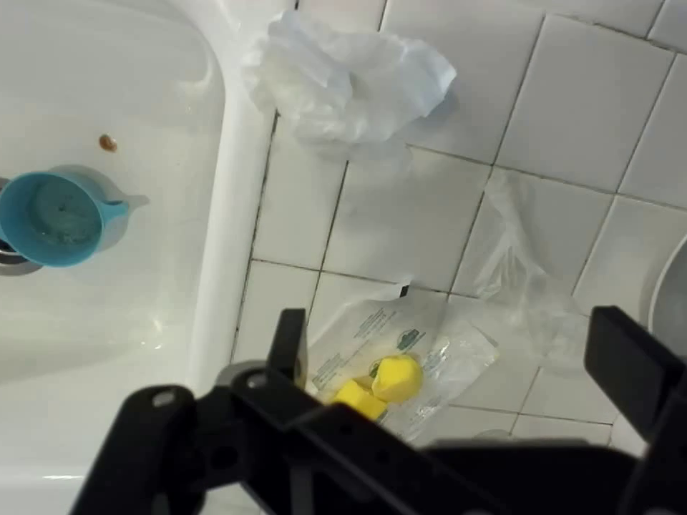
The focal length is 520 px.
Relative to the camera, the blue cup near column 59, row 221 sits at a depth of 21.2 inches.
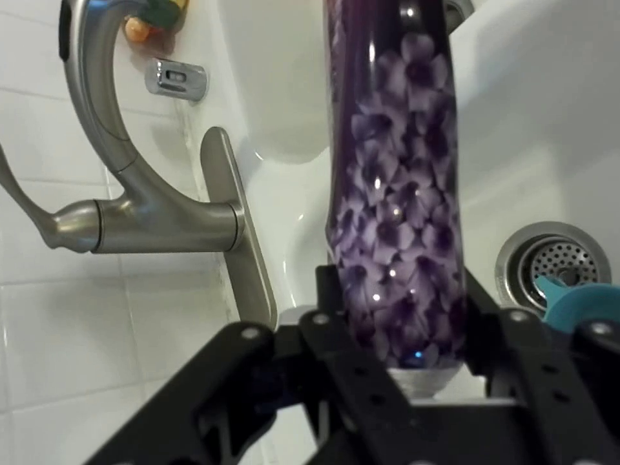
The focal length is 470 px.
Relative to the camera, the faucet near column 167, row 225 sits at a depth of 18.1 inches.
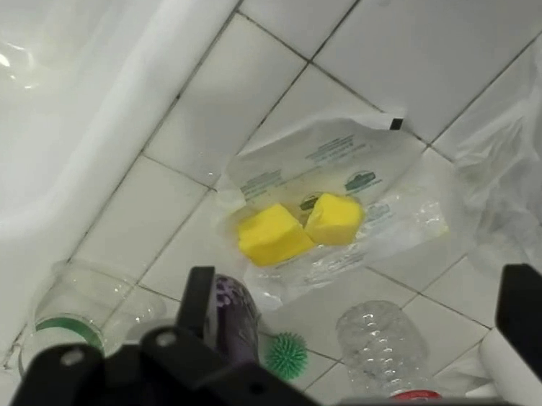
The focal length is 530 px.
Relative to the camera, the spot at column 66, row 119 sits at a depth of 15.9 inches.
